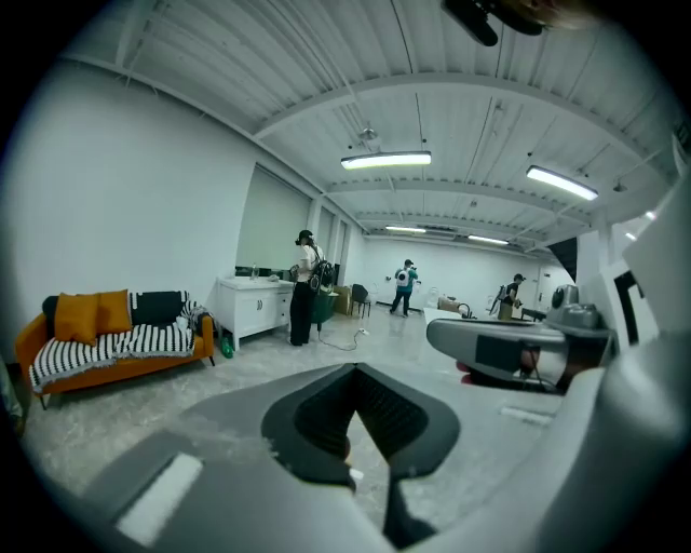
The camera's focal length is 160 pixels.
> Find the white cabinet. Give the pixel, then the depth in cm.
(254, 302), 176 centimeters
